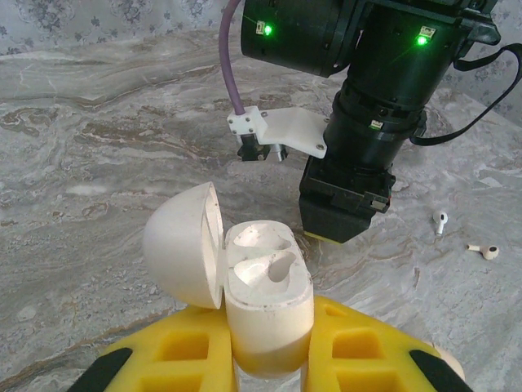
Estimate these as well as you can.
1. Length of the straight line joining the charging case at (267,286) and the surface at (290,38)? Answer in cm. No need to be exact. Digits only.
15
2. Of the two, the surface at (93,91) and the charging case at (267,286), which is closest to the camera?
charging case at (267,286)
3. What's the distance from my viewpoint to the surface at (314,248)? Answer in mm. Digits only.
307
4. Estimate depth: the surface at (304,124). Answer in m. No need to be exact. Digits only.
0.24
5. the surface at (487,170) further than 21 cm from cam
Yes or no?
yes
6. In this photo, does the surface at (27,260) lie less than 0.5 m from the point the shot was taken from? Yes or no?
yes
